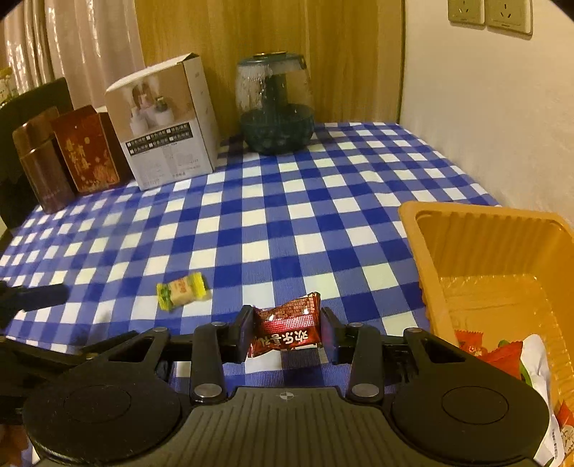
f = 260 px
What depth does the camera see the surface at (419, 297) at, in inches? 8.2
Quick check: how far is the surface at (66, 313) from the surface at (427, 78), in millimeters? 666
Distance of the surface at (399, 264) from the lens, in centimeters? 23.9
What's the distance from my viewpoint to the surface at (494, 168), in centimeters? 28.9
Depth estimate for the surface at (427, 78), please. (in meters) 0.376
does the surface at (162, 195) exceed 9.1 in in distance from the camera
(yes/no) yes
